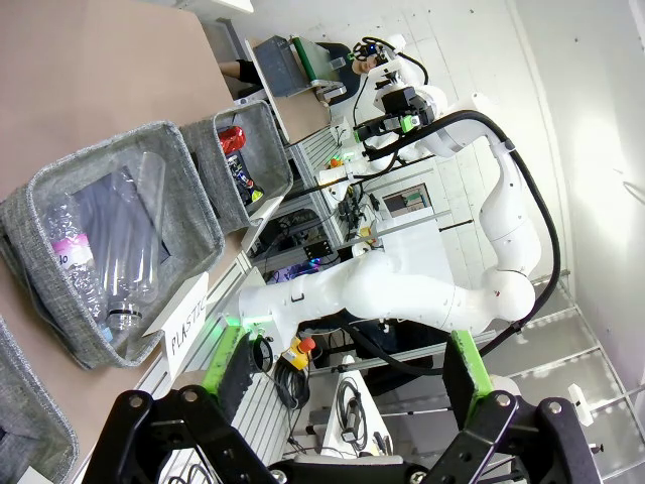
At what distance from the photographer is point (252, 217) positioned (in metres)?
0.703

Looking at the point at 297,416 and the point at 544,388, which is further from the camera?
the point at 544,388

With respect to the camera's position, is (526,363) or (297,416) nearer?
(297,416)

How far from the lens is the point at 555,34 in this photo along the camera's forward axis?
199.7 centimetres

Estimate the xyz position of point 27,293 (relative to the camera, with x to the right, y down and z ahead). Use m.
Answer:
(-0.316, 0.050, 0.298)

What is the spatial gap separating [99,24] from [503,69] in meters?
3.268

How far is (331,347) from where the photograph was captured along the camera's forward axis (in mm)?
2959

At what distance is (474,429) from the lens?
83 mm

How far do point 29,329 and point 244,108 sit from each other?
1.983 feet

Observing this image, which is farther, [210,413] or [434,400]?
[434,400]

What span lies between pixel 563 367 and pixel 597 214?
1306 mm

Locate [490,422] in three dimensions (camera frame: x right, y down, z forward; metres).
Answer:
(0.046, 0.048, 0.084)

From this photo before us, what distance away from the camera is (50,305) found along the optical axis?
0.953 ft

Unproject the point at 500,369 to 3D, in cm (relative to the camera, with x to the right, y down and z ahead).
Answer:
(151.5, 104.0, 274.4)

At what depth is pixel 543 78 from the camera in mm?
2508

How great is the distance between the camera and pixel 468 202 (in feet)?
10.735

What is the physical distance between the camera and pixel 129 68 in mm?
539

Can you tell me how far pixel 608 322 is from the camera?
2422 mm

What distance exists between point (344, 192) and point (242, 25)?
2334mm

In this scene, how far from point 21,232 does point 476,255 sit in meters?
3.702

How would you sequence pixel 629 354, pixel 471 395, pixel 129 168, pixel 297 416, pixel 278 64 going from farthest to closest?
pixel 629 354 > pixel 278 64 > pixel 297 416 > pixel 129 168 > pixel 471 395

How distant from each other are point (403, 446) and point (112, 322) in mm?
2633

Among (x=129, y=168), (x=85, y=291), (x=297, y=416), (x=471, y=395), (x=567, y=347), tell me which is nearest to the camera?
(x=471, y=395)
